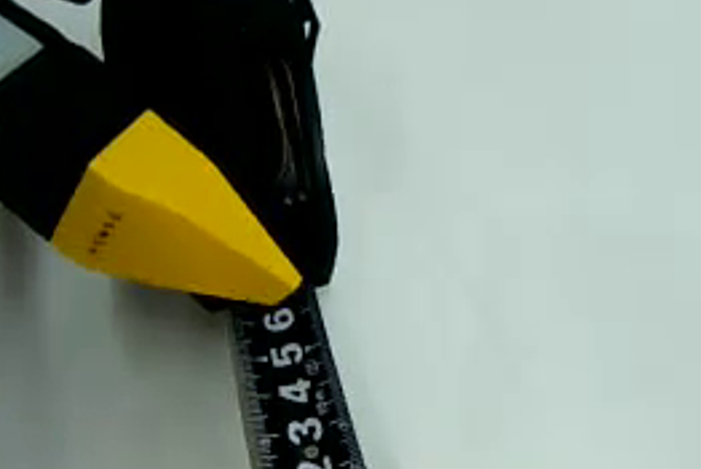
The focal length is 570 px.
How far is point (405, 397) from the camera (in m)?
0.139
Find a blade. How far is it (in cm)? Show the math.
Location: (301, 411)
Endpoints: (255, 446), (347, 419)
Size in pixels = √((347 - 255)² + (446 - 419)²) = 96 px
Physical size ≈ 2.2 cm
Depth = focal length × physical size / size in pixels = 570 × 2.2 / 96 = 13.1 cm
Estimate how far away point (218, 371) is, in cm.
14.6
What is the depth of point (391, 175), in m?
0.173
